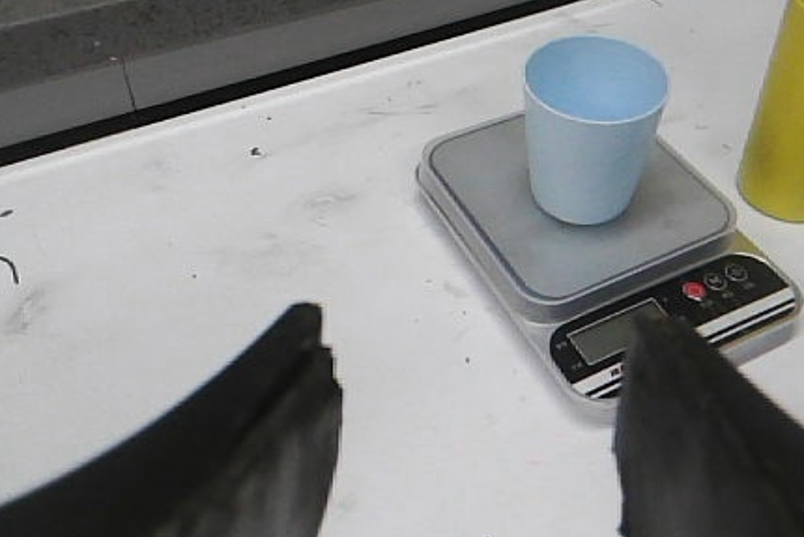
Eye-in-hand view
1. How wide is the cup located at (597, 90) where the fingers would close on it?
Approximately 6.6 cm.
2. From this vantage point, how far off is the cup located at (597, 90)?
That's 50.7 cm.
